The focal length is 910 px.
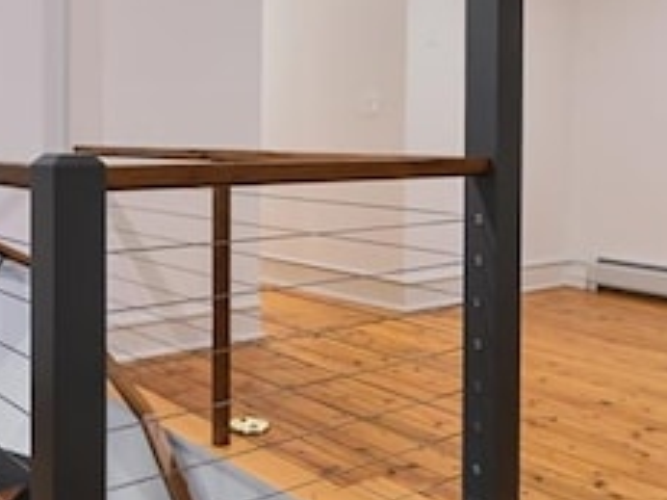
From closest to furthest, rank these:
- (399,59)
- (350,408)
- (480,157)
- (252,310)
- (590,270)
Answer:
(480,157), (350,408), (252,310), (399,59), (590,270)

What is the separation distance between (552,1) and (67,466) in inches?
198

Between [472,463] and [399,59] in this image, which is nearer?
[472,463]

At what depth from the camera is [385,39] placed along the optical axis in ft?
16.1

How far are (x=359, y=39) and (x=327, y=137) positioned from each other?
0.59 m

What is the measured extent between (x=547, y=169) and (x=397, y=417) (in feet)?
9.93

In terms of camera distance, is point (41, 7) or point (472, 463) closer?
point (472, 463)

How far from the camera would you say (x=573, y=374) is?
364 cm

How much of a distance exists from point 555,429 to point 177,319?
1516 millimetres

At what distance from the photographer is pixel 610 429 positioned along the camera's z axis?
9.63 ft

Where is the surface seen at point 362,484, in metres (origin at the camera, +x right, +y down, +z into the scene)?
(0.07, 0.62, 2.39)

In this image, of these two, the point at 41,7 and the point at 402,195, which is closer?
the point at 41,7

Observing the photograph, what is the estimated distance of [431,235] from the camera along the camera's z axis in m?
4.93

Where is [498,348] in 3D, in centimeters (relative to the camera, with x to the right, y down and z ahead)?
(31, 19, 175)

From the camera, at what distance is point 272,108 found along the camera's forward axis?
572 cm

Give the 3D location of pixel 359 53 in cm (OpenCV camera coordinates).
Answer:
(13, -109, 506)

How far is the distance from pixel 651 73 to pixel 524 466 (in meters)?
3.48

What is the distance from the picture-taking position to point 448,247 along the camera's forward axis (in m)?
4.92

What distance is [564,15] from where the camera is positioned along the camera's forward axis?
18.6 feet

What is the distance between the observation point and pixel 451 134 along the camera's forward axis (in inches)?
196

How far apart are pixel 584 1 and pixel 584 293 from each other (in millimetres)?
1771

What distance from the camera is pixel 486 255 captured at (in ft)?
5.74

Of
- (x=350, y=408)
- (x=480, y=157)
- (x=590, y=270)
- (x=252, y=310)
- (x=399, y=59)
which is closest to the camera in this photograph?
(x=480, y=157)
